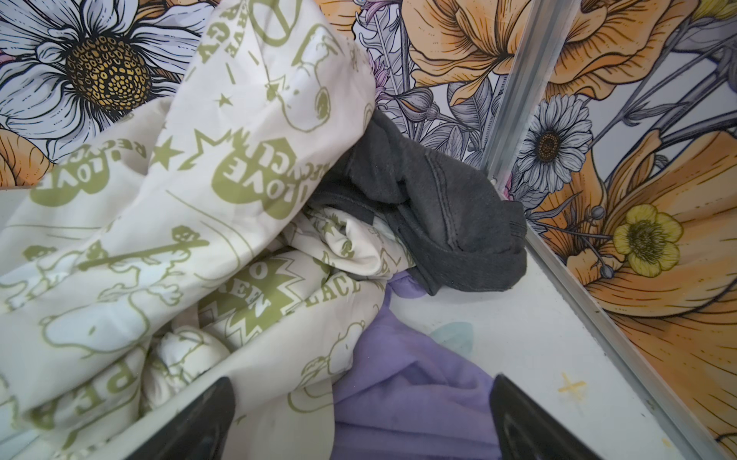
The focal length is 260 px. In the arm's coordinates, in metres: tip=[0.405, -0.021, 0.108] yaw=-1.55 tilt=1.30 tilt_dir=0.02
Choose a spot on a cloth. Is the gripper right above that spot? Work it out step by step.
Cloth: pixel (411, 370)
Spot straight below the gripper: (359, 445)
Error right in the picture: about 0.035 m
Error up in the picture: about 0.035 m
Picture right, in the arm's axes = (cos(yaw), sin(yaw)) = (cos(-1.55), sin(-1.55)) = (0.021, -1.000)
Picture up, in the arm's axes = (-sin(yaw), cos(yaw)) = (1.000, 0.021)
Move = error right * picture right + error up * picture up = 0.035 * (0.021, -1.000) + 0.035 * (1.000, 0.021) = (0.036, -0.034) m
Goal = tip + move = (0.405, -0.021) + (0.036, -0.034) = (0.441, -0.055) m
Length of the move = sqrt(0.036^2 + (-0.034)^2) = 0.050 m
Lined up (within 0.02 m)? 0.050 >= 0.02, so no
